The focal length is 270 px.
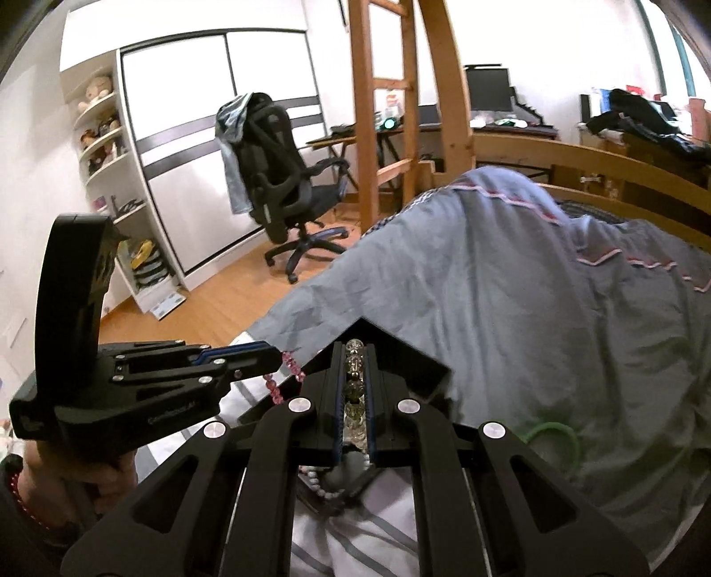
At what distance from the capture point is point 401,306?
373mm

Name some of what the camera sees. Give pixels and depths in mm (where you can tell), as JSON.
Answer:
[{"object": "black office chair", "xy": [285, 178], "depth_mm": 1352}, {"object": "wooden ladder", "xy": [391, 111]}, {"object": "clear yellowish bead bracelet", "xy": [356, 400]}]

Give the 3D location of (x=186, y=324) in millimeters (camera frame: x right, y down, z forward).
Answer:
(-1029, 227, 1443)

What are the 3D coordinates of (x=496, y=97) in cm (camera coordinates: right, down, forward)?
(91.5, -123.7, 129.2)

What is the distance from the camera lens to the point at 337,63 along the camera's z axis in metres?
1.941

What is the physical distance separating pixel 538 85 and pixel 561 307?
190.5 cm

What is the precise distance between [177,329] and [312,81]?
2.507 meters

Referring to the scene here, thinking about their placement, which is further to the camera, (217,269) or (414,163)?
(217,269)

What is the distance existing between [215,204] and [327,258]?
990 mm

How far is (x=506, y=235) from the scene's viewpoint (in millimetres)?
405

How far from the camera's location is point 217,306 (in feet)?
5.060

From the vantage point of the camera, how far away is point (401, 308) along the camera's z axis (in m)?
0.370

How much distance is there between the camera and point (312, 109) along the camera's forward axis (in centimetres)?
228.0

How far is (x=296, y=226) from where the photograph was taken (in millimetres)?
1660

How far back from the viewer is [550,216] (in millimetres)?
415

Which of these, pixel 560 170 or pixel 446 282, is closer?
pixel 446 282

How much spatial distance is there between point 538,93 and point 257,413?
2178 mm
